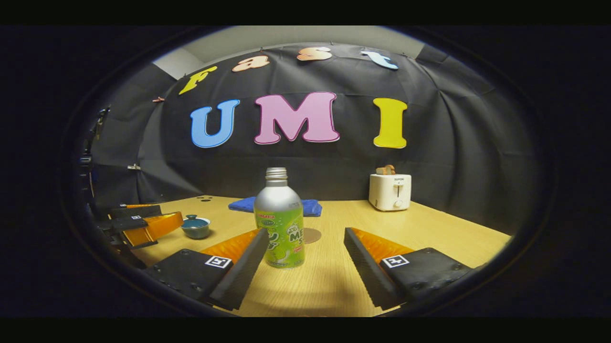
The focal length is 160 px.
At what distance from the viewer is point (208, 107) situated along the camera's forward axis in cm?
55.7

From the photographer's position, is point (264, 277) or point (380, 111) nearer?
point (264, 277)

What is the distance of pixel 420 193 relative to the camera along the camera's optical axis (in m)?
0.634

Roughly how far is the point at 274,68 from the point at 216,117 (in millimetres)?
397

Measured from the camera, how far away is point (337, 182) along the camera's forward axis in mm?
672

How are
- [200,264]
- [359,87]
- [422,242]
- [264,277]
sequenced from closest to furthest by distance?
[200,264], [264,277], [422,242], [359,87]

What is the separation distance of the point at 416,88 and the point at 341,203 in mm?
812

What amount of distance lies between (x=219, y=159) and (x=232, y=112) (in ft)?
0.884

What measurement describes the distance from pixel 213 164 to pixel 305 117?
51.7 centimetres

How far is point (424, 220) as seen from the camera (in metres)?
0.350

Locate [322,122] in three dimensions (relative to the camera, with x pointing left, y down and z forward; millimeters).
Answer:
(-69, -259, 601)

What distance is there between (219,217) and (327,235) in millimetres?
363

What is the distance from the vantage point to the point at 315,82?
1.835 feet

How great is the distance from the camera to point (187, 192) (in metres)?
0.641

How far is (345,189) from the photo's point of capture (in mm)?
680

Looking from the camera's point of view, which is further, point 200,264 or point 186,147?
point 186,147

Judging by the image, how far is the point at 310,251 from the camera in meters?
0.273

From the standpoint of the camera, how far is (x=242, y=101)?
59.6 centimetres

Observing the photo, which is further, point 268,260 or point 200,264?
point 268,260

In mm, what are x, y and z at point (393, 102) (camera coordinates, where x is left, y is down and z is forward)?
(-409, -397, 543)

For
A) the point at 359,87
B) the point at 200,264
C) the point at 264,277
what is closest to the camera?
the point at 200,264

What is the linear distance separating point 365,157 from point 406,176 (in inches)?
9.01

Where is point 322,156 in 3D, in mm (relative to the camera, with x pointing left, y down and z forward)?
(-68, -98, 643)
